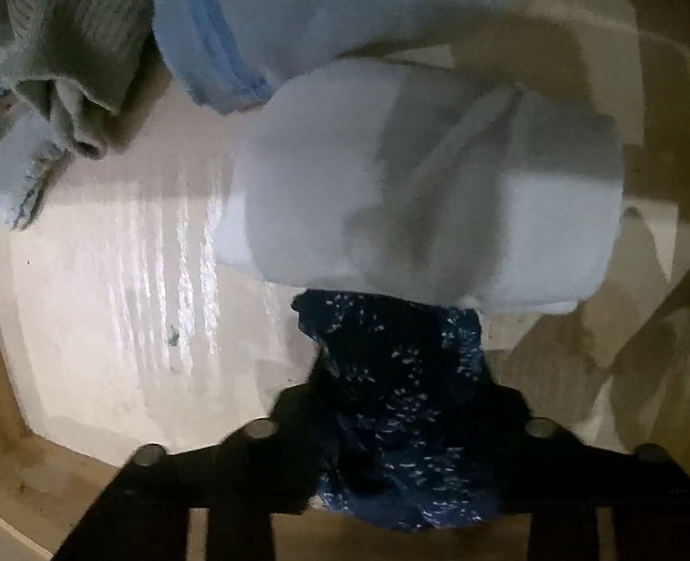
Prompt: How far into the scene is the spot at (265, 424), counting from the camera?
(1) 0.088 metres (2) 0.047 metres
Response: 1

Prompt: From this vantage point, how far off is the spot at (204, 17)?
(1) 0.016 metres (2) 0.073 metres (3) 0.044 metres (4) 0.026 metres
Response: 2

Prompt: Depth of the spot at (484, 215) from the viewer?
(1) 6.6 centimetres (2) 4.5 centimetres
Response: 1

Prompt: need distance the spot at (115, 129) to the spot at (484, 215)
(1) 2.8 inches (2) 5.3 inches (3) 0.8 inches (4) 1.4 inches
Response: 2

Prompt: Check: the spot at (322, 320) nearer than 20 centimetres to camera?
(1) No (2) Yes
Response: 2

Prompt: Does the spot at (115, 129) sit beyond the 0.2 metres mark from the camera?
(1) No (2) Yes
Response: 1

